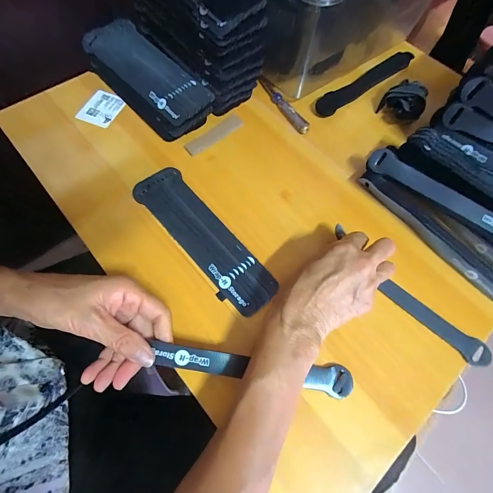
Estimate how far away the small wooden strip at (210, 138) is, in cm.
39.6
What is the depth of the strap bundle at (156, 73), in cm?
41.1
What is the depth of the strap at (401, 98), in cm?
41.6
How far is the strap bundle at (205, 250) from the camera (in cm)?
33.2
